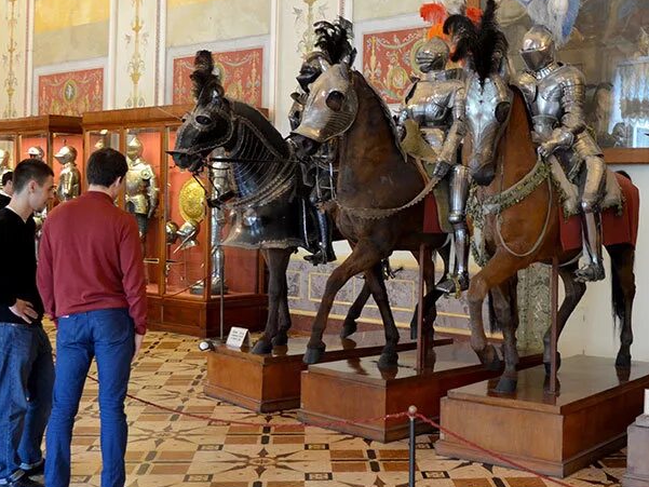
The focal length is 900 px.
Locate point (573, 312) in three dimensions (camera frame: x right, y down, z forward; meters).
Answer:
(2.58, 0.72, 9.11)

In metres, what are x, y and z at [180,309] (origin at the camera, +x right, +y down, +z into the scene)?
(-1.75, 0.81, 11.40)

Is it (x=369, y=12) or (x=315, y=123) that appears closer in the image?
(x=315, y=123)

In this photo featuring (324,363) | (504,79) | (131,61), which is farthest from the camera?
(131,61)

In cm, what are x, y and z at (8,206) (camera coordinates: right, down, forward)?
(-173, -21, 516)

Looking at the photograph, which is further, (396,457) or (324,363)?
(324,363)

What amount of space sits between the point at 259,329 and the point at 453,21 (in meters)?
6.41

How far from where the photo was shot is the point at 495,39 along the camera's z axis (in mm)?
5620

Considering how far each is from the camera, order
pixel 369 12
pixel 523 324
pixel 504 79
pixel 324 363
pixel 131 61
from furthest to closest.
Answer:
pixel 131 61
pixel 369 12
pixel 523 324
pixel 324 363
pixel 504 79

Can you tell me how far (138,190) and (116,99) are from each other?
3.11 m

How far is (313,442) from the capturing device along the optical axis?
6.30 meters

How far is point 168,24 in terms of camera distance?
13313 mm

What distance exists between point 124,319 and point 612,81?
18.5ft

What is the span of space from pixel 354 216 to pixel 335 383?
122 centimetres

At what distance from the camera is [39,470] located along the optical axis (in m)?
5.38

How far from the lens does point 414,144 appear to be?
694cm

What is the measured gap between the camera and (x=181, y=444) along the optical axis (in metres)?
6.28

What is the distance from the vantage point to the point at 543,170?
5744mm

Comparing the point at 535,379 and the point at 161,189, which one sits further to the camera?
the point at 161,189

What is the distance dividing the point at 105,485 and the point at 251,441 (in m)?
1.61

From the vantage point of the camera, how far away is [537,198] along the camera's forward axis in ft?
18.7

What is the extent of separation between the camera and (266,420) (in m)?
6.92

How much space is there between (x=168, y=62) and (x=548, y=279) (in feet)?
23.2
